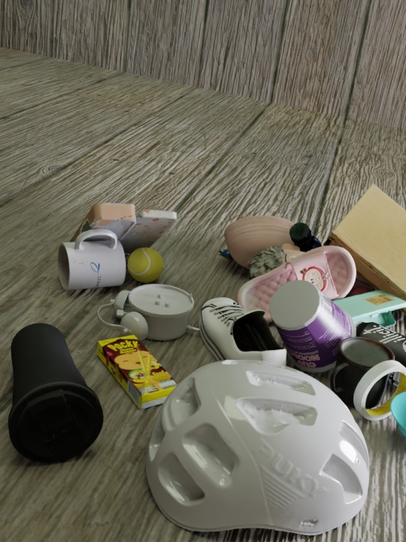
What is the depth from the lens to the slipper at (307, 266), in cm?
121.8
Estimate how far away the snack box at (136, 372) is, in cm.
100.5
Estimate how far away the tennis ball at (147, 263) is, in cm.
127.5
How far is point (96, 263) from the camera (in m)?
1.165
